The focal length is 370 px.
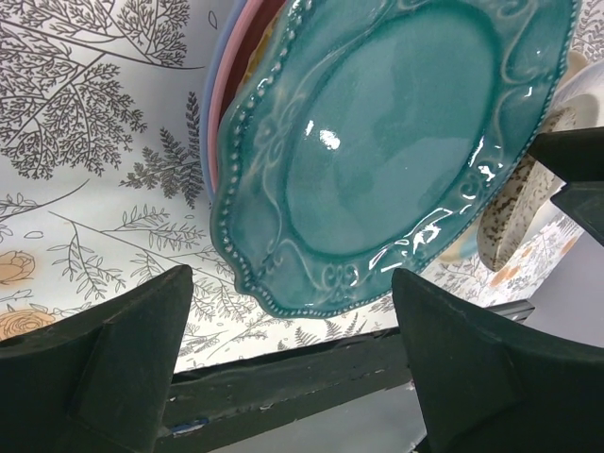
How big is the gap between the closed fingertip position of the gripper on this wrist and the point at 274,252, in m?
0.02

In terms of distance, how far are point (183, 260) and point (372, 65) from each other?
14.6 centimetres

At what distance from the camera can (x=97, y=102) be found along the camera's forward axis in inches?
5.86

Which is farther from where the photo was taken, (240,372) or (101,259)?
(240,372)

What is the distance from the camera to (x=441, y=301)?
102 millimetres

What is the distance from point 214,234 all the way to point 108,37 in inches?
3.35

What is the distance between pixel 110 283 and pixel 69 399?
0.14 metres

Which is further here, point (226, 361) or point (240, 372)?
point (240, 372)

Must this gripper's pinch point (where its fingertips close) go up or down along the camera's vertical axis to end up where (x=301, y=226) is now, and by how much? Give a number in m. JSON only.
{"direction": "up", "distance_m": 0.019}

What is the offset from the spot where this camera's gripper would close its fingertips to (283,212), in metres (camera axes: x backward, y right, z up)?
(-0.019, -0.004, 0.026)

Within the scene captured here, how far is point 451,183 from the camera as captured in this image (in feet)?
0.77

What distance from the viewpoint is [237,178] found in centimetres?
12.9

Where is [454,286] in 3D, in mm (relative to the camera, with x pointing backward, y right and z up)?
(-468, 203, -72)

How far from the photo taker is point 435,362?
0.338ft

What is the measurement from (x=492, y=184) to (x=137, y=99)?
0.21 m

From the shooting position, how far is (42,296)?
184 mm

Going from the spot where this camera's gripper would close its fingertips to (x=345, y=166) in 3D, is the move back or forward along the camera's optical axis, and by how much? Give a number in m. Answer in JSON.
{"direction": "forward", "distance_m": 0.025}

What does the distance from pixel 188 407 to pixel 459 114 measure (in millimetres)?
298

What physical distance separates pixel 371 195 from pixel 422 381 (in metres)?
0.11

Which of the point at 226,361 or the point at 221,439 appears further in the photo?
the point at 221,439

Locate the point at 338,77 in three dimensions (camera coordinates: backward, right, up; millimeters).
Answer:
(-141, 17, 58)

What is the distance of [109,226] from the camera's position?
18.1 cm

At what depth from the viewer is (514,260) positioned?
539mm

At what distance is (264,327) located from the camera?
29.9 centimetres

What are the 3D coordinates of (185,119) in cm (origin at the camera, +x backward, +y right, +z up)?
(-17.1, -5.1, 5.1)

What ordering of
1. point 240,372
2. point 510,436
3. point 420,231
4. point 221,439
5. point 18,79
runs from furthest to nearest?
point 221,439
point 240,372
point 420,231
point 18,79
point 510,436

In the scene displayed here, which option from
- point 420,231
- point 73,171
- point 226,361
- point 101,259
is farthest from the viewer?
point 226,361
